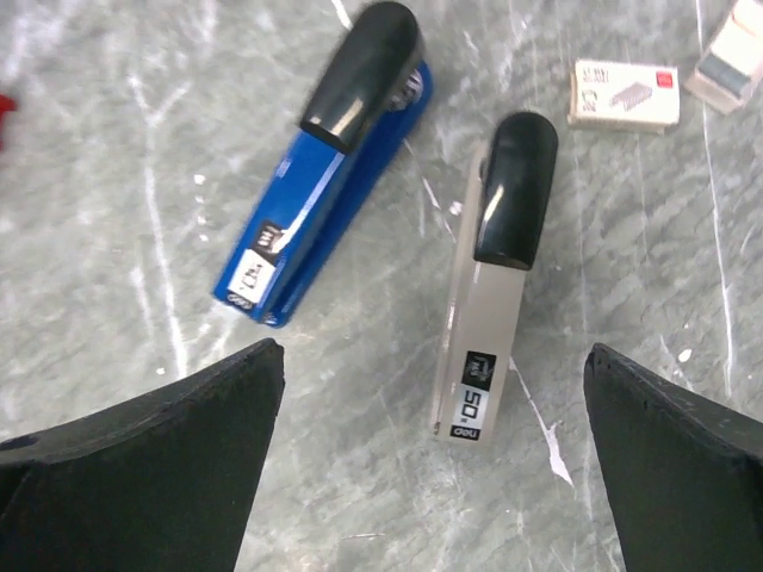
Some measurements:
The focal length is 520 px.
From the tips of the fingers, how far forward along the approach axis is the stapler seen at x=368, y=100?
11 centimetres
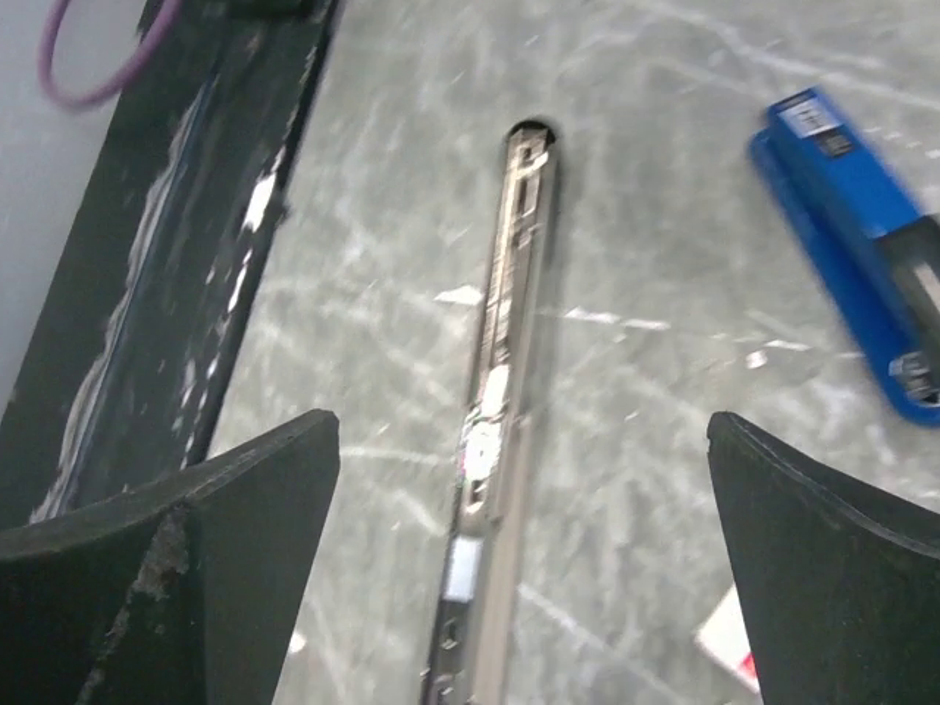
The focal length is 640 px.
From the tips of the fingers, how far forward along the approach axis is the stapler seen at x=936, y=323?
7 centimetres
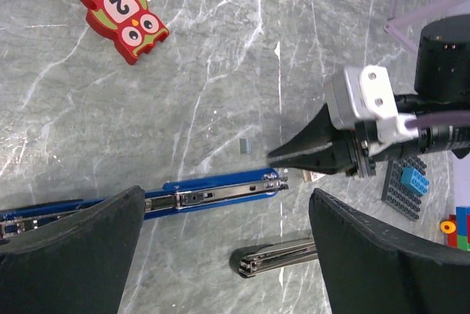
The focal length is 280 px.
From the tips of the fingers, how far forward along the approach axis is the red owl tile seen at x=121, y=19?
17 centimetres
